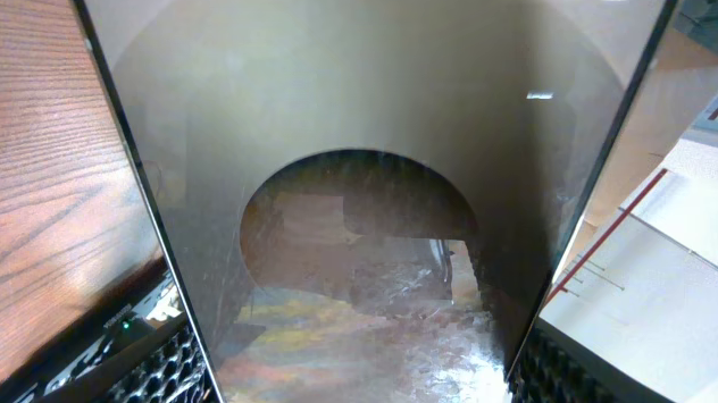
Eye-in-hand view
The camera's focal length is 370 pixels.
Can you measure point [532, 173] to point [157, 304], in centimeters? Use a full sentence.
As the crow flies, point [532, 173] to point [157, 304] is 59.4 centimeters.
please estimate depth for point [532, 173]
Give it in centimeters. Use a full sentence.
Point [532, 173] appears at a camera distance of 7.2 centimeters.
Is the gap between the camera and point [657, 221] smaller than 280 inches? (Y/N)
Y
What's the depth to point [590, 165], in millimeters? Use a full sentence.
Measured from the camera, point [590, 165] is 71 millimeters away.
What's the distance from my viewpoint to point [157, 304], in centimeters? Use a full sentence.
Relative to the camera, point [157, 304] sits at a depth of 54.0 centimeters.
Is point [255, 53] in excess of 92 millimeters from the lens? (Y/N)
N
